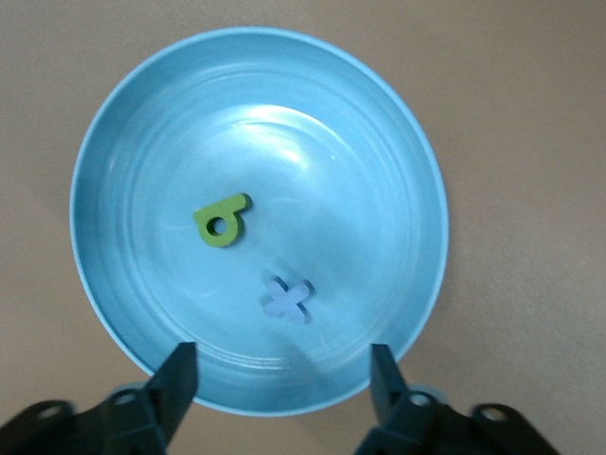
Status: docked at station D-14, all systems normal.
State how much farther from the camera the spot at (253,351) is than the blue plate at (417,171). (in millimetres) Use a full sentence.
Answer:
The extra depth of the spot at (253,351) over the blue plate at (417,171) is 40 mm.
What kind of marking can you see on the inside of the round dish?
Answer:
Faint concentric rings
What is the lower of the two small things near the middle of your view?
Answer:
It is a small bluish-purple piece shaped like an X or a plus sign.
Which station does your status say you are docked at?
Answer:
Station D-14
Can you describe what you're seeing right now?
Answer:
I see a round blue plate on a plain brownish surface, holding a small green letter-shaped piece and a small bluish-purple cross-shaped piece, with my two black gripper fingers at the bottom.
